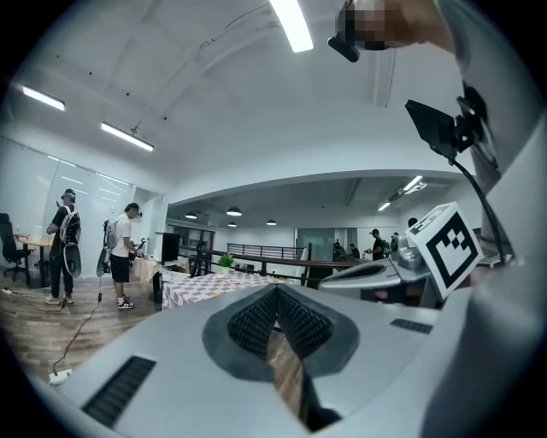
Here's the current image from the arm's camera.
Q1. What's the depth of the point at x=282, y=269 in this frame? In m, please. Answer in JSON.
A1. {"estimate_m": 5.73}

Q2. Give the depth of the point at x=346, y=177 relative to the camera. In m, please. Answer in JSON.
A2. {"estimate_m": 1.55}

Q3. Is the point at x=194, y=287 less than 2 meters from the camera? Answer in JSON.
A3. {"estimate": true}

Q4. Less than 4.4 meters from the camera: is that where the point at x=267, y=275 is? Answer in JSON.
A4. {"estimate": true}

